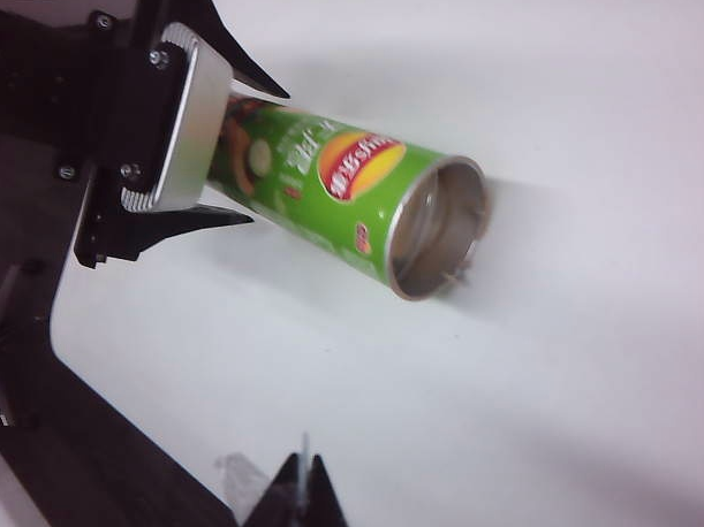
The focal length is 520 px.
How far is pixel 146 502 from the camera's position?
4.783 feet

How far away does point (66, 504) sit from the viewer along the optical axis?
1.710 metres

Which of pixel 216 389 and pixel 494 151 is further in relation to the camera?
pixel 216 389

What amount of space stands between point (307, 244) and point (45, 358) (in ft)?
6.525

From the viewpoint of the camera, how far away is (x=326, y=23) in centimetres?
36.9

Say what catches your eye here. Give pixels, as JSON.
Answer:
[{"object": "thin clear film", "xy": [303, 461]}]

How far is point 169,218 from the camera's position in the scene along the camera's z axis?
0.284 meters

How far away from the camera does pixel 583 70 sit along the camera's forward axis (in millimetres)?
248

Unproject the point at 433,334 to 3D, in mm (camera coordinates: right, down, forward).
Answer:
(42, 36, 269)

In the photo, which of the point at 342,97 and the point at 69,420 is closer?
the point at 342,97

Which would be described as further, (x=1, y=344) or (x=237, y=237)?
(x=1, y=344)

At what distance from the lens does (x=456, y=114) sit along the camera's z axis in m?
0.287

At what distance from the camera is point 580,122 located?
0.803 ft

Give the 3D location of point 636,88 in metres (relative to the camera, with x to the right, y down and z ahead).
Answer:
(0.126, -0.078, 0.232)

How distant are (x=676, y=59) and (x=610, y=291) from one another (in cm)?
10.4

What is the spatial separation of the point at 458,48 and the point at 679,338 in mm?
188

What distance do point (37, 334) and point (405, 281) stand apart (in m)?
2.203

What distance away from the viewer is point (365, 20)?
34.6 centimetres
